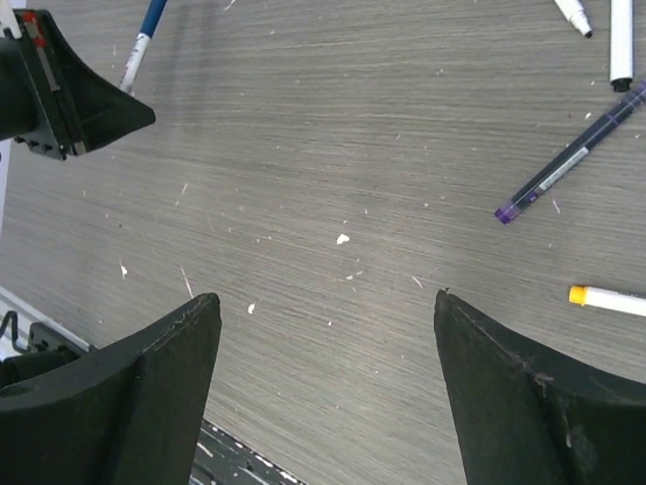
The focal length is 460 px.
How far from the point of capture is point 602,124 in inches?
9.21

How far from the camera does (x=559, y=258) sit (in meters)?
0.252

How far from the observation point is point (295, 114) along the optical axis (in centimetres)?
36.1

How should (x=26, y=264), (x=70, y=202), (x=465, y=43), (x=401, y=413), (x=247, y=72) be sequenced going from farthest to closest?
(x=26, y=264), (x=70, y=202), (x=247, y=72), (x=401, y=413), (x=465, y=43)

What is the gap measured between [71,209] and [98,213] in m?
0.061

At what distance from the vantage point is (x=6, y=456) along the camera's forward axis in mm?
55

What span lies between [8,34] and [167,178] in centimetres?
18.2

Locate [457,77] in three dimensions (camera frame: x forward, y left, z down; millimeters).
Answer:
(287, -85, -104)

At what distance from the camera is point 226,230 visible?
15.88 inches

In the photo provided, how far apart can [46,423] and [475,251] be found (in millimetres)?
255

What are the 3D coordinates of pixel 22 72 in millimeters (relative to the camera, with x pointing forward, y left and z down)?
(302, 198, -112)

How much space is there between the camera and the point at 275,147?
372 mm

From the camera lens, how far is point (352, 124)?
331 mm

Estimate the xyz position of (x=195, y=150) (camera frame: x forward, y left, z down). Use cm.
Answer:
(42.9, 11.9, -8.5)

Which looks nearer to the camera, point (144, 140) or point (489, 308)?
point (489, 308)

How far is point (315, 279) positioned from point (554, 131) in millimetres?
188

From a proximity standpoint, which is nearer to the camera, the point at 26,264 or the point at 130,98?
the point at 130,98

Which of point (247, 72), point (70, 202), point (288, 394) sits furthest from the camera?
point (70, 202)

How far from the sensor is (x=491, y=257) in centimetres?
27.3

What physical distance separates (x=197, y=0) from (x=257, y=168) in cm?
18.4

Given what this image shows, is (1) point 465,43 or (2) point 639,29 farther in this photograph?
(1) point 465,43

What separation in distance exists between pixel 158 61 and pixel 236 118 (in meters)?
0.136

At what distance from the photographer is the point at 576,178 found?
24.8 cm
